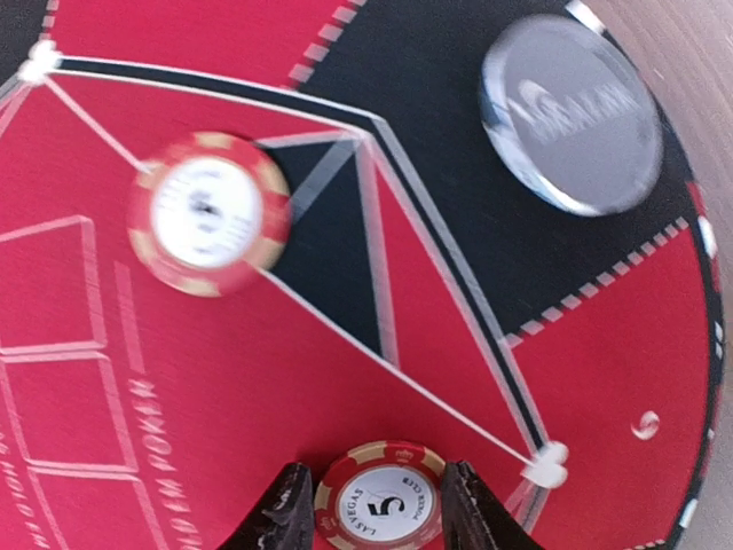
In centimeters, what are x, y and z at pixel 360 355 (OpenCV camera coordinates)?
(-0.3, 2.1, 9.5)

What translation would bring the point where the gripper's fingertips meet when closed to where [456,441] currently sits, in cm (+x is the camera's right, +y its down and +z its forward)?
(2.2, -0.8, 0.6)

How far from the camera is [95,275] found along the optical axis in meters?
0.09

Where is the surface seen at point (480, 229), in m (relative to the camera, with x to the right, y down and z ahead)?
(0.028, -0.011, 0.099)

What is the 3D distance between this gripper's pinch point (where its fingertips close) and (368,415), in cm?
1.8

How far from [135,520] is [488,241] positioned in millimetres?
133

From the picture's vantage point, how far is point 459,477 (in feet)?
0.27

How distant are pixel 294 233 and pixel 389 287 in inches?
1.05

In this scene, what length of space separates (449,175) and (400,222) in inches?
0.72

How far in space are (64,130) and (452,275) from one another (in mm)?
119

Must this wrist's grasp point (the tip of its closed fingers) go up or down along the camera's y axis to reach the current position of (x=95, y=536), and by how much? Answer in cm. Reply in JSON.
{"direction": "down", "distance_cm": 3.2}

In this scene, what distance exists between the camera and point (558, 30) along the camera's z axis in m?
0.10

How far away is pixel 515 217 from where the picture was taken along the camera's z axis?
0.328 ft

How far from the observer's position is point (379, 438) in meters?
0.10

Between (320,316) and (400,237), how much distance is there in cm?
2.8

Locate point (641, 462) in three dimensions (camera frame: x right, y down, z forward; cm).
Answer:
(10.0, 7.1, 10.8)

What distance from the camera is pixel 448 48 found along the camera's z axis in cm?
9.8

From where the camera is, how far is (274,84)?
0.09 m

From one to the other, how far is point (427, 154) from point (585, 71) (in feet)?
0.20

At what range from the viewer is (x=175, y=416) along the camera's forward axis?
8.9 cm

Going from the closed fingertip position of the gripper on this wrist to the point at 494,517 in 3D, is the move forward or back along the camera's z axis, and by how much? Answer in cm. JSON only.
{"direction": "back", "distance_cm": 2.8}

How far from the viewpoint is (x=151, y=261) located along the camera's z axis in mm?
86
